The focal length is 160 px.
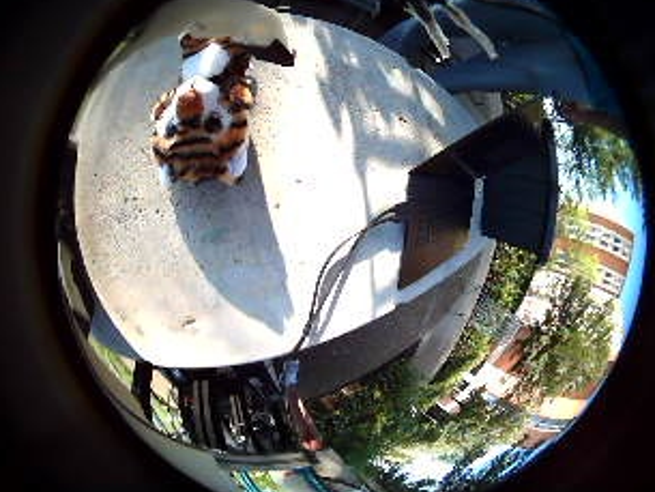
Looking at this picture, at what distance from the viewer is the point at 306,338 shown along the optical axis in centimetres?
25.9

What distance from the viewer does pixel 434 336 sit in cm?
205.1

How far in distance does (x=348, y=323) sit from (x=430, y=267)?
0.781 feet

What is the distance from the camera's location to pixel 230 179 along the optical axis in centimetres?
12.6

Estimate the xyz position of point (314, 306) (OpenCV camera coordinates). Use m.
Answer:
(-0.021, 0.093, 0.247)

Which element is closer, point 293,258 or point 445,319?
point 293,258

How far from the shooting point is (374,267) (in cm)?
28.9

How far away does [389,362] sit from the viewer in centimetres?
166.3

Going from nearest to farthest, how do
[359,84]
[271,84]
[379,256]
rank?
[271,84], [359,84], [379,256]

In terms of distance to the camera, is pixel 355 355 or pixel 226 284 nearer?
pixel 226 284

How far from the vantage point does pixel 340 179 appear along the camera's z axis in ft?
0.671

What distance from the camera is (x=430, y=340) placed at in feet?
6.661

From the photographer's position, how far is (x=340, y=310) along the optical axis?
29.2 cm

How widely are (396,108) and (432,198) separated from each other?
191 millimetres

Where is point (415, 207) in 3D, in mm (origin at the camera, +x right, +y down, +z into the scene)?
(159, -67, 260)

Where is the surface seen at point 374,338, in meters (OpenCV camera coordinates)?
(0.386, 0.814, 1.283)

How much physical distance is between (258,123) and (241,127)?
56 millimetres

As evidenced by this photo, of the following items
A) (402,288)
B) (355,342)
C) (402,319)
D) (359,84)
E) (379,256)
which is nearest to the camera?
(359,84)

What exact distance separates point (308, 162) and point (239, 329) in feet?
0.852

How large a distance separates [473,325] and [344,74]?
520.8 centimetres

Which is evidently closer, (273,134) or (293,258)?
(273,134)

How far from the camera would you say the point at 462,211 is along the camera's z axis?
35.6 centimetres

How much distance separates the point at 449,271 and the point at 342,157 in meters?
0.542
